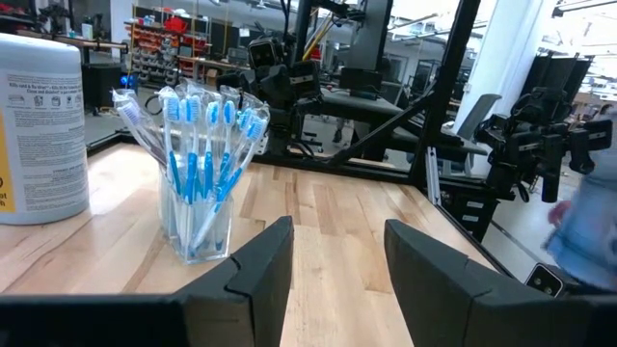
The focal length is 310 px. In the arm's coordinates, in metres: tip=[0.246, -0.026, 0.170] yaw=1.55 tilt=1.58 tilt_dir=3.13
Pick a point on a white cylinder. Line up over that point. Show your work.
White cylinder: pixel (43, 164)
Where the gripper would land: below the image
Offset right in the image ≈ -0.270 m
Offset up in the image ≈ 0.198 m
Image right, in the arm's axes = (cos(yaw), sin(yaw)) = (cos(1.55), sin(1.55)) = (0.021, 1.000)
Image up, in the arm's axes = (-sin(yaw), cos(yaw)) = (-1.000, 0.021)
Move = offset right × image right + offset up × image up = -0.270 × (0.021, 1.000) + 0.198 × (-1.000, 0.021) = (-0.204, -0.266) m
Goal = tip + move = (0.246, -0.026) + (-0.204, -0.266) = (0.042, -0.292) m
Length of the move = √((-0.204)² + (-0.266)²) = 0.335 m
Lined up already (within 0.02 m)? 0.335 ≥ 0.02, so no
